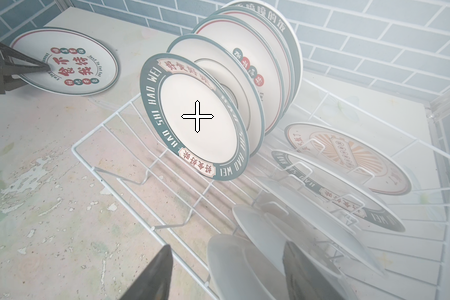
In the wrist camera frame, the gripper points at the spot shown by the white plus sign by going up.
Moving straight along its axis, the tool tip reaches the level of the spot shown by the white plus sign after 8.1in.
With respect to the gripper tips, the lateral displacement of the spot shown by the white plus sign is 1.6in to the left.
